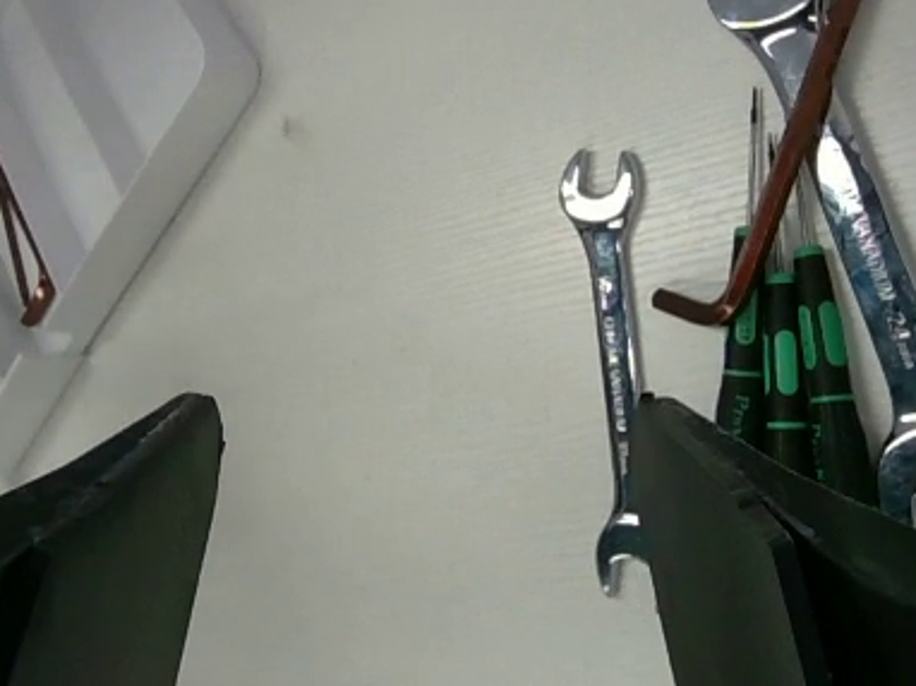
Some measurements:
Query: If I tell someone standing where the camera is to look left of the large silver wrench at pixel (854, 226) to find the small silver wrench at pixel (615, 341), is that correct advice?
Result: yes
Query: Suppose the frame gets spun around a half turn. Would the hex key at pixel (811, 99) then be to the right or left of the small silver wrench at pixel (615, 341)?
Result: left
